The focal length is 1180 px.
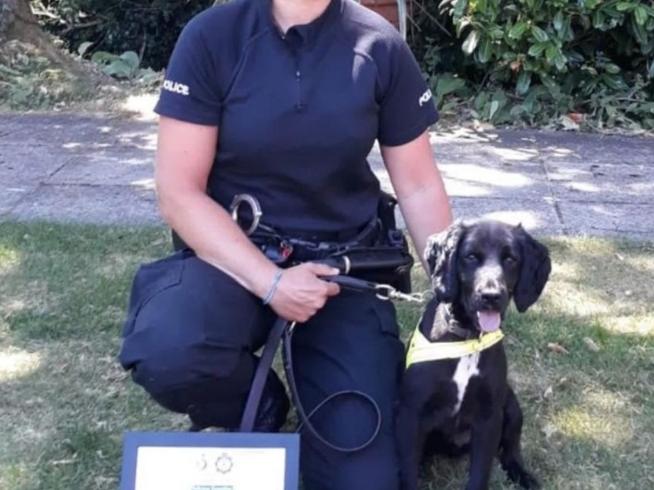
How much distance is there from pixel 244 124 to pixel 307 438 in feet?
2.92

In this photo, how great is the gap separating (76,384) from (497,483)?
1.50 meters

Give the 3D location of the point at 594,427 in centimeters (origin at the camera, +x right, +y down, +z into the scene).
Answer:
(85, 58, 376)

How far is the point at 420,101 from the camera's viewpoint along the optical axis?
346 centimetres

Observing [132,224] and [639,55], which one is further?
[639,55]

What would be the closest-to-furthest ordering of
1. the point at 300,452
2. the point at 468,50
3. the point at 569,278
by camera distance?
1. the point at 300,452
2. the point at 569,278
3. the point at 468,50

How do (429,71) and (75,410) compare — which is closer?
(75,410)

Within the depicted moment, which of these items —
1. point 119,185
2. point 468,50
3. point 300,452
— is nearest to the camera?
point 300,452

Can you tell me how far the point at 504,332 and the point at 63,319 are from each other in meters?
1.66

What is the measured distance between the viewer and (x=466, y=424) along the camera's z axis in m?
3.19

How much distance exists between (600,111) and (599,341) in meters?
3.75

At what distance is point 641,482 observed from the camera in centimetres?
345

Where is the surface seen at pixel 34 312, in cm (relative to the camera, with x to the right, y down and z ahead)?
(-112, 26, 454)

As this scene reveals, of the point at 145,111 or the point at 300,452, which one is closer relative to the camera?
the point at 300,452

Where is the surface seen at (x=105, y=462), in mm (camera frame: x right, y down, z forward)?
(-663, 652, 3535)

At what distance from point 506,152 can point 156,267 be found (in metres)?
4.07

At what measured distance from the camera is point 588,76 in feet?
26.4

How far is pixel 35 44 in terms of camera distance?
341 inches

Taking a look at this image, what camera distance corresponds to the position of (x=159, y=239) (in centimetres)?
539

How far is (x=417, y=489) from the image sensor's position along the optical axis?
3.25 m

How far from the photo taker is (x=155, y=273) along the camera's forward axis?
11.0 feet

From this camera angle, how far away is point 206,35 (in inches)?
128

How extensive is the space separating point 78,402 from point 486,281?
1632mm
